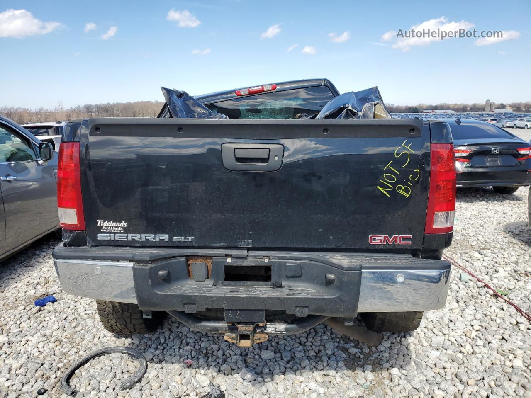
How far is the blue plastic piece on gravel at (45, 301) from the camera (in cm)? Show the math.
Edges: (34, 304), (55, 298)
Real span ≈ 22.0 cm
Span in pixels = √((55 − 34)² + (304 − 298)²) = 22 px
Focal length ≈ 360 px
Depth = focal length × real span / span in pixels = 360 × 22.0 / 22 = 360.0 cm
